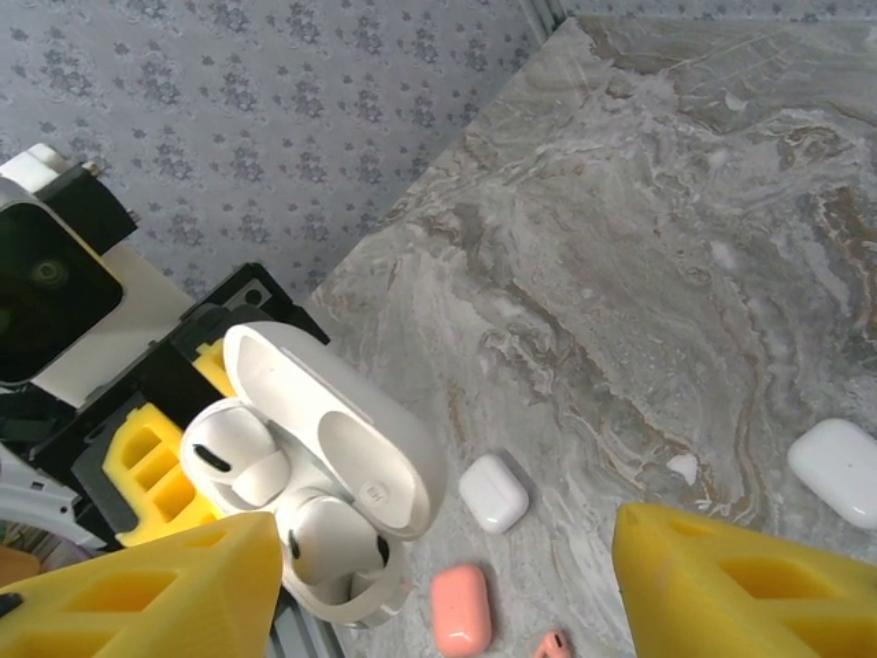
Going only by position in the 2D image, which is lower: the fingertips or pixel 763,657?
Pixel 763,657 is lower in the 2D image.
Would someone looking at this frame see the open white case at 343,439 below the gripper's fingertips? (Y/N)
N.
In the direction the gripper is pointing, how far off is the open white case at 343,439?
Counting only the direction the gripper points, the open white case at 343,439 is ahead of the jaw tips by 1.5 centimeters.
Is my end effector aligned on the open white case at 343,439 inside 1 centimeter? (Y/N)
N
